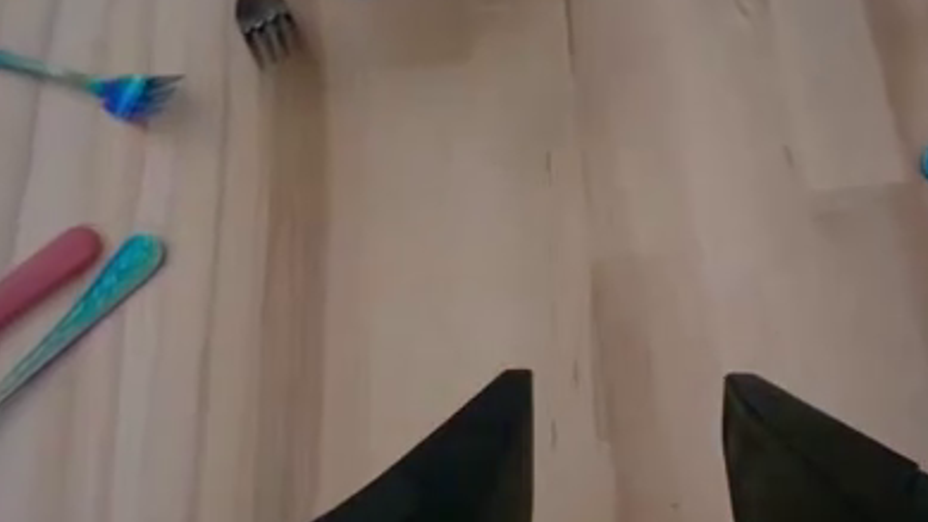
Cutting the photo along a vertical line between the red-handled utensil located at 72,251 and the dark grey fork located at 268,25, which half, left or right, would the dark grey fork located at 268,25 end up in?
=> Right
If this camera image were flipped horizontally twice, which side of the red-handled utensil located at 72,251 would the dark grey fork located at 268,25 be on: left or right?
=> Right
